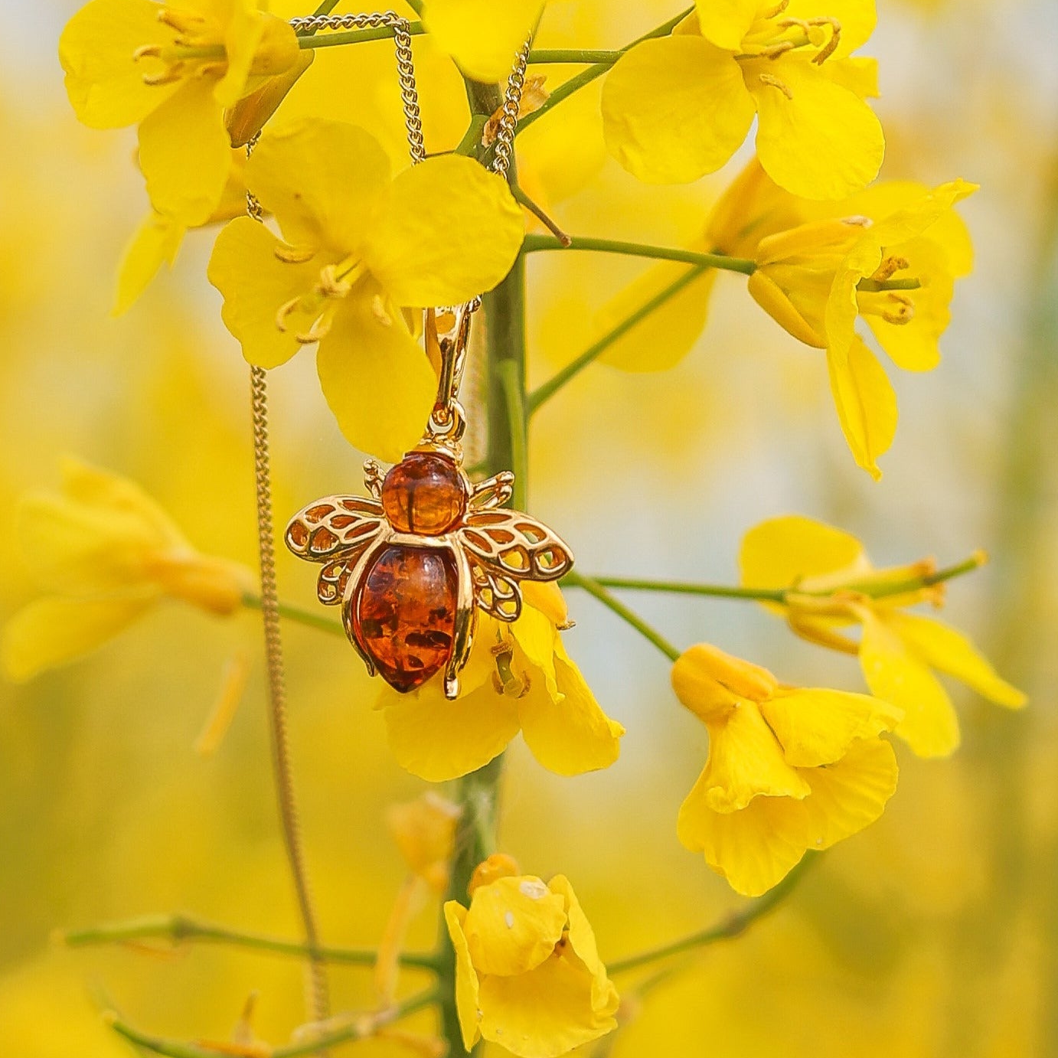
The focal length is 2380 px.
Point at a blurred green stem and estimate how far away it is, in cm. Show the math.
Location: (223, 935)
Edges: (64, 932), (430, 960)
Apparent size = sqrt((430 - 64)**2 + (960 - 932)**2) = 367 px
Physical size ~ 2.7 cm
Depth = focal length * physical size / apparent size = 2380 * 2.7 / 367 = 17.5 cm
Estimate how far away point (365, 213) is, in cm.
14.8
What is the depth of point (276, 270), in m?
0.152
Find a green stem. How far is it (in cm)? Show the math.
Location: (797, 592)
Edges: (575, 581), (983, 563)
Apparent size = sqrt((983 - 575)**2 + (581 - 563)**2) = 408 px
Physical size ~ 2.9 cm
Depth = focal length * physical size / apparent size = 2380 * 2.9 / 408 = 16.9 cm
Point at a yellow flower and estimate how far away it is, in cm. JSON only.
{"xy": [181, 65], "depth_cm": 15.4}
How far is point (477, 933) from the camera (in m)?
0.149
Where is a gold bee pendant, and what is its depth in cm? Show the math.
Location: (427, 550)
Edges: (392, 684), (465, 310)
Apparent size = sqrt((465 - 392)**2 + (684 - 310)**2) = 381 px
Physical size ~ 2.5 cm
Depth = focal length * physical size / apparent size = 2380 * 2.5 / 381 = 15.6 cm
